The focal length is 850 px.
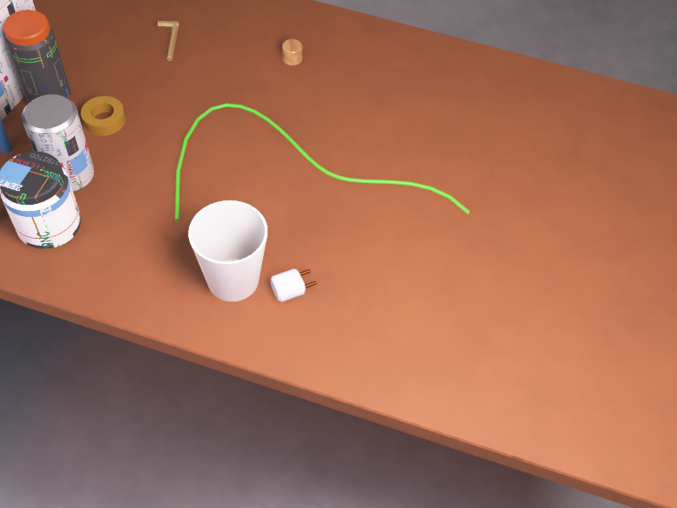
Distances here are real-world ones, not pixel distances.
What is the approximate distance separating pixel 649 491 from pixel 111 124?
82.6 cm

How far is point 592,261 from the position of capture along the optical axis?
1107 mm

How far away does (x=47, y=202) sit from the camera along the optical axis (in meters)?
1.01

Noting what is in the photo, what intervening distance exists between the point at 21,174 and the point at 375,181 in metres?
0.45

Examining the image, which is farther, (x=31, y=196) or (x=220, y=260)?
(x=220, y=260)

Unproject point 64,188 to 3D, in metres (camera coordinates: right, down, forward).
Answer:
(-0.330, -0.079, 1.027)

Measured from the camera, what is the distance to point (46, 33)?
1.12m

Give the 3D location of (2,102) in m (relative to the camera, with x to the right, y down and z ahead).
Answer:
(-0.466, -0.210, 1.184)

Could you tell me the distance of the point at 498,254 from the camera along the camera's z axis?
1.11 m

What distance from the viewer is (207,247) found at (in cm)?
103.7

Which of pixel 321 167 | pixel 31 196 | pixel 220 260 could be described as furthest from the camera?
pixel 321 167

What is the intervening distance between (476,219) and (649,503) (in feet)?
1.35

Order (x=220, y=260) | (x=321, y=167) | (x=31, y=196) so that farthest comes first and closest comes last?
1. (x=321, y=167)
2. (x=220, y=260)
3. (x=31, y=196)

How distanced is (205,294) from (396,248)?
0.828ft

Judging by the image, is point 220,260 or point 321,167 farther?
point 321,167

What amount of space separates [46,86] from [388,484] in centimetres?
89.7

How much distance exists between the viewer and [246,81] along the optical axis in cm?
126.4

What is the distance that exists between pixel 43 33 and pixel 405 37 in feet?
1.77

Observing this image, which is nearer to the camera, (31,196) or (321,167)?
(31,196)

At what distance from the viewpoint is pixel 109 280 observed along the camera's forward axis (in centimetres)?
105.7

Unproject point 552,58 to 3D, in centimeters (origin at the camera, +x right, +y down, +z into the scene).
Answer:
(55.7, -50.7, 221.6)

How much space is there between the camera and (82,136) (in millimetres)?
1083

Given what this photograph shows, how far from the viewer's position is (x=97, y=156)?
117.0 centimetres
